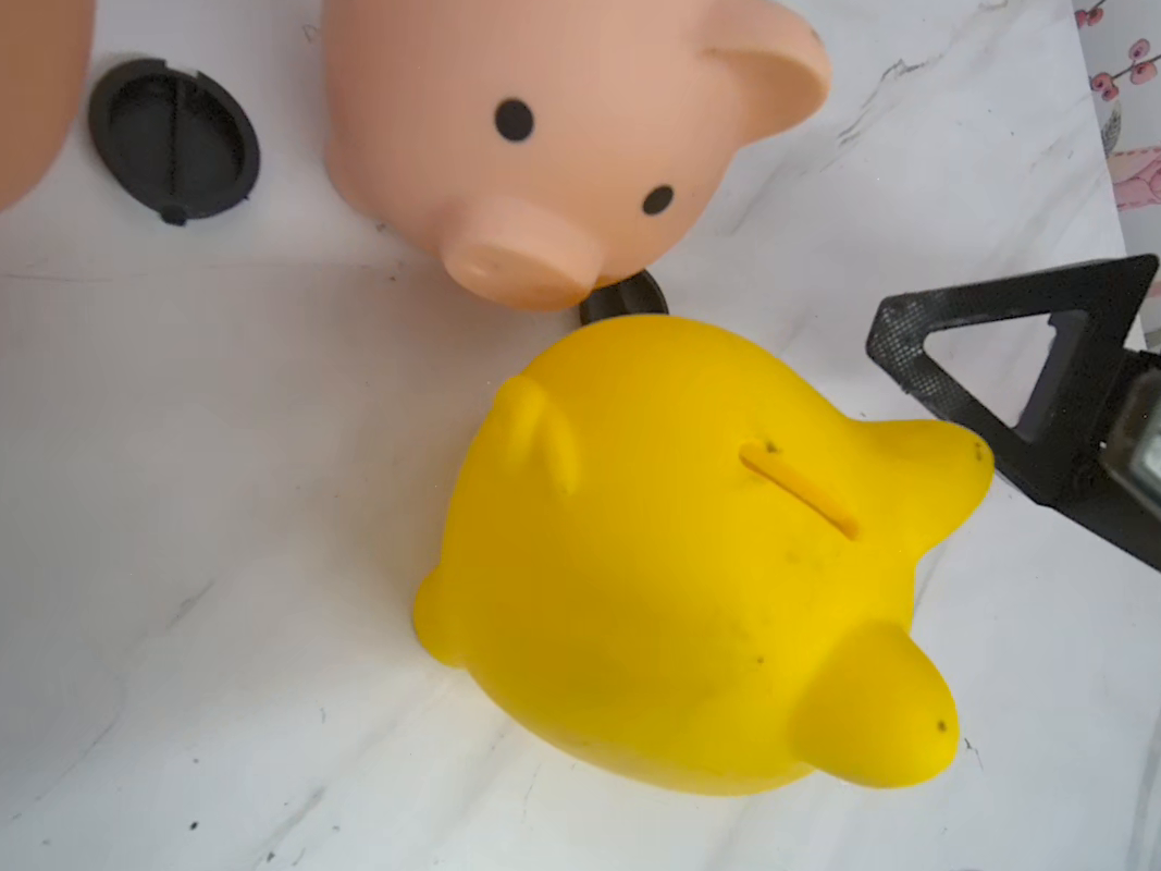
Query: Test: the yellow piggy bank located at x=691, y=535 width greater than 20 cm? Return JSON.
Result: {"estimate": false}
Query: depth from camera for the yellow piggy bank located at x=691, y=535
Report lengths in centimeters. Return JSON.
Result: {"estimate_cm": 12.4}
